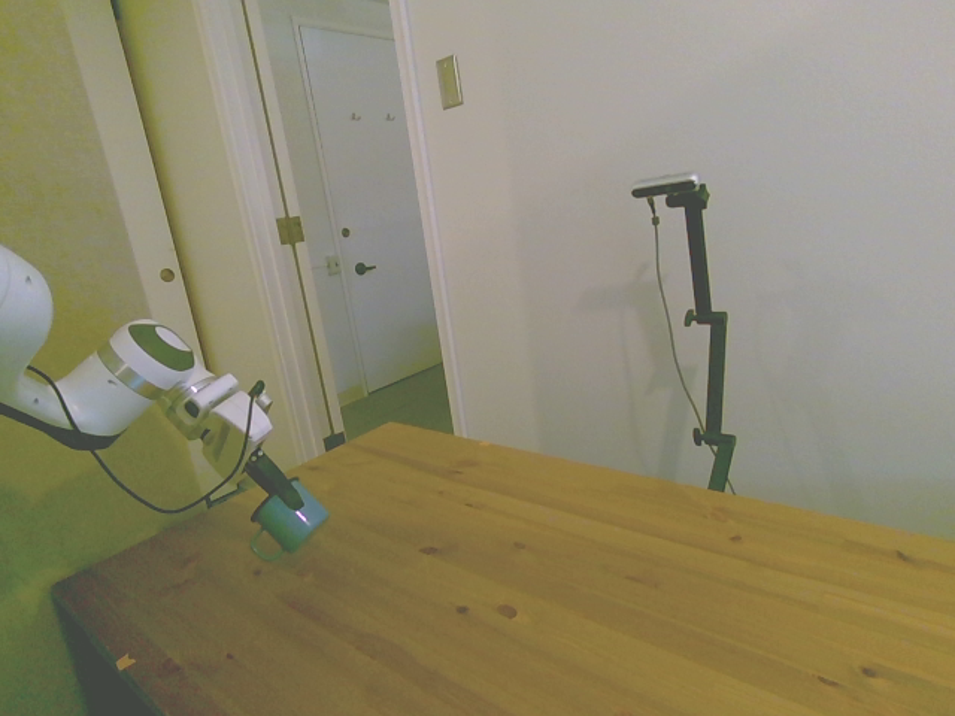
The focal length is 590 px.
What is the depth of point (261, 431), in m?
0.79
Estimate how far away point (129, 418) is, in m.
0.75
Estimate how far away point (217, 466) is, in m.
0.90
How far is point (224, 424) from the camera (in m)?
0.81
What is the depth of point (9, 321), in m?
0.52
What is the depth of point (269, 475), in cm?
83.9
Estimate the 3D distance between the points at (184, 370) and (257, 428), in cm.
12.5
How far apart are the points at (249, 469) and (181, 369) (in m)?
0.18
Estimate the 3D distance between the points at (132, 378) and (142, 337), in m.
0.05
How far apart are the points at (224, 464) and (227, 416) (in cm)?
14.6
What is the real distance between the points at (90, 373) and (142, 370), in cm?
6.0
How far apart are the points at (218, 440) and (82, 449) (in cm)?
16.5
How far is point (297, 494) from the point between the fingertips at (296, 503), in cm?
1.4
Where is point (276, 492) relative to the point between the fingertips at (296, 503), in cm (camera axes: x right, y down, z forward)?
-2.5, -1.8, -1.0
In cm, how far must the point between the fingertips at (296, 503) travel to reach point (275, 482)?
4.5
